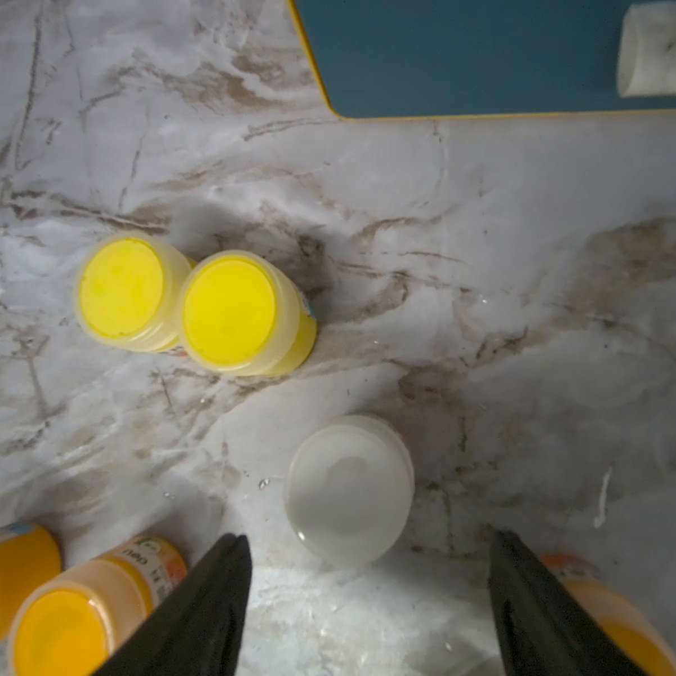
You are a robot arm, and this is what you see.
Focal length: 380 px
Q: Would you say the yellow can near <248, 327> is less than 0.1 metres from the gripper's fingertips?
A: yes
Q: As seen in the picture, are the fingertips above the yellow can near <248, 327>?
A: no
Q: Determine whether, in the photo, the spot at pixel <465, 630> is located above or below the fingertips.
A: below
